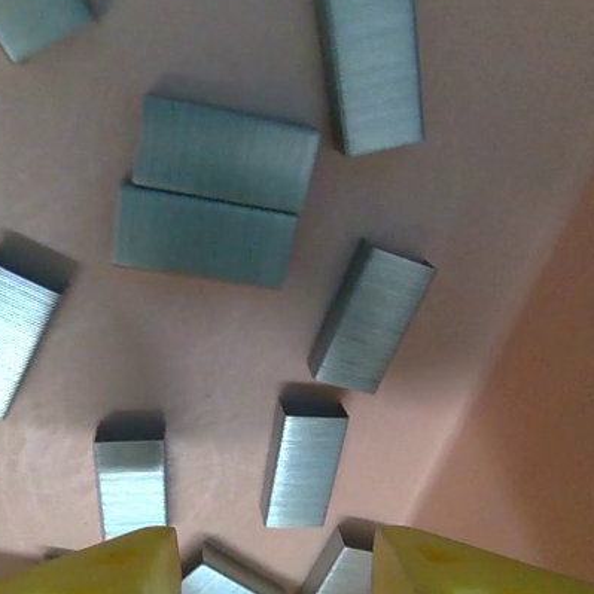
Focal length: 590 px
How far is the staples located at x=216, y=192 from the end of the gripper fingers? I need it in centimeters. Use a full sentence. Measured at the fingertips, my distance to the staples located at x=216, y=192 is 6 cm.
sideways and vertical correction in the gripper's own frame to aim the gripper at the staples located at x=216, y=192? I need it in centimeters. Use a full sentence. To line the gripper up with the staples located at x=216, y=192 in its own frame, it should move 1 cm to the left and 5 cm up.
